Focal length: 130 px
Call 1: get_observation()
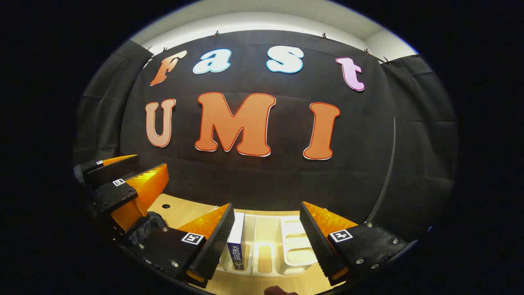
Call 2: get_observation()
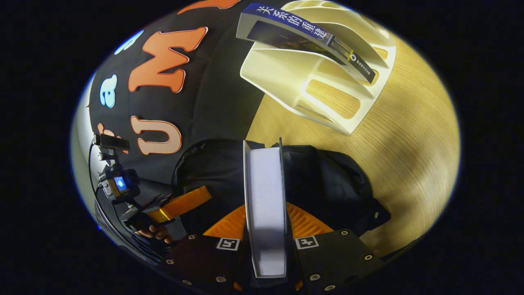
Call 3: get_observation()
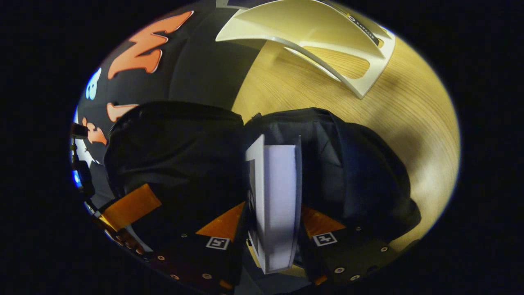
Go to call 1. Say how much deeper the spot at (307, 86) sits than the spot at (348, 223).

43.6 cm.

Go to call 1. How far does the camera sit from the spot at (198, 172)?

60.0 cm.

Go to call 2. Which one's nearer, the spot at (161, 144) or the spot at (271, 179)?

The spot at (271, 179).

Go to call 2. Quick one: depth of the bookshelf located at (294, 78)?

31.1 cm.

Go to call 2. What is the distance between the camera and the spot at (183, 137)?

59.3 cm.

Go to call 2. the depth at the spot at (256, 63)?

26.2 cm.

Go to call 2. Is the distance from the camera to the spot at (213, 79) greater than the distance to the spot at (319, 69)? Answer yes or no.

Yes.

